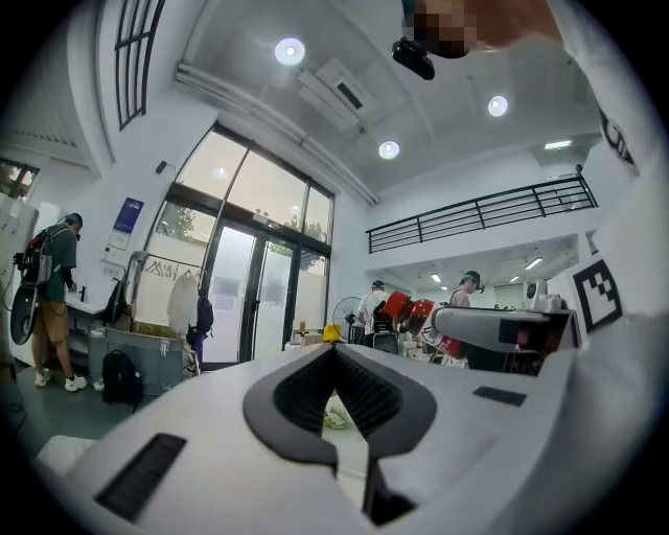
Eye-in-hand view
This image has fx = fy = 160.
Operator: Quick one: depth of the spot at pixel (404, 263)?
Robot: 390.8 centimeters or so.
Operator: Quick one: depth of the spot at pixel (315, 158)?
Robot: 367.5 centimeters or so.
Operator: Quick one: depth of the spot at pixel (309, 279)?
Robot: 360.3 centimeters or so.
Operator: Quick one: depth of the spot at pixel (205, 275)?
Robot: 208.3 centimeters or so.
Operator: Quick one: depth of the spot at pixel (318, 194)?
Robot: 426.0 centimeters or so.
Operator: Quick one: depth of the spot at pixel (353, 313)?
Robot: 294.8 centimeters or so.
